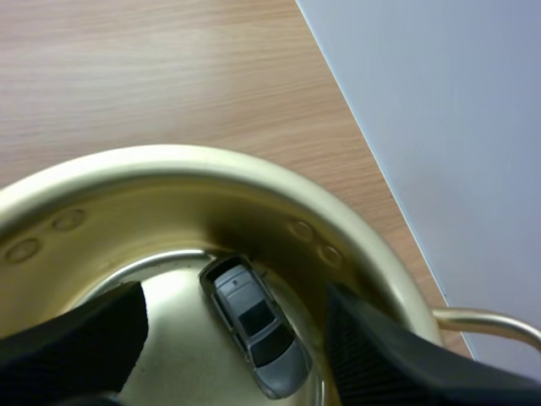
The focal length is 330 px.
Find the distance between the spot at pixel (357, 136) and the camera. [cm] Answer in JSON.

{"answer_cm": 21.0}

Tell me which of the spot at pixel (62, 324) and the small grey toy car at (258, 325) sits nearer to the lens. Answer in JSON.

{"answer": "spot at pixel (62, 324)"}

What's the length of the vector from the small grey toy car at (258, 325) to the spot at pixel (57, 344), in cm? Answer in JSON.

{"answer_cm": 8.2}

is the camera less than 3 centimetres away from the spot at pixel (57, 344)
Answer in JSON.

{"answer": false}

